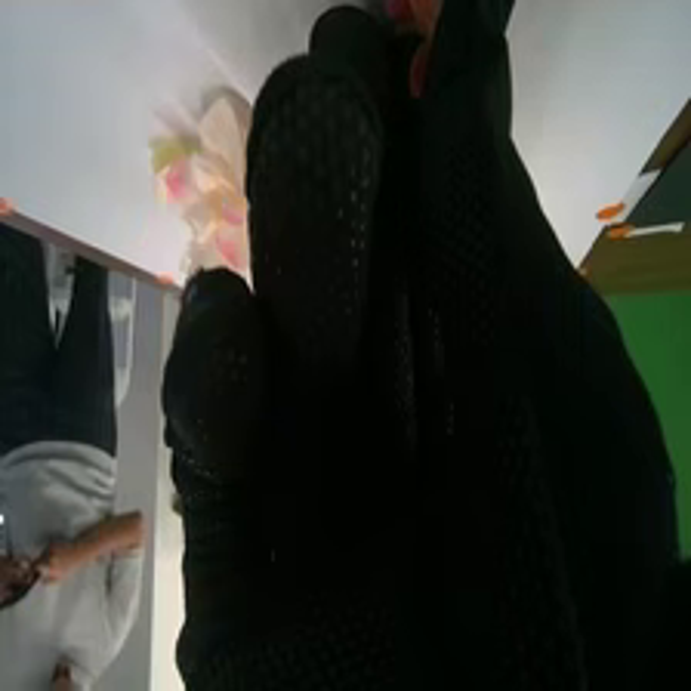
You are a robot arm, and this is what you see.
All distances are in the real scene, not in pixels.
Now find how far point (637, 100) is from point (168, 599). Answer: About 3.39 metres.
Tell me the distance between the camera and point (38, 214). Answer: About 0.19 metres.
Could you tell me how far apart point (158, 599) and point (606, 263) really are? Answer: About 3.29 metres.
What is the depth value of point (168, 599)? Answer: About 2.84 metres.
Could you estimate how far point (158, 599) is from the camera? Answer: About 2.78 metres.
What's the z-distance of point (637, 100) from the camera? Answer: About 0.12 metres.
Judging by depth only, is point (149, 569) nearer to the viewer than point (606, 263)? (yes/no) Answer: No.
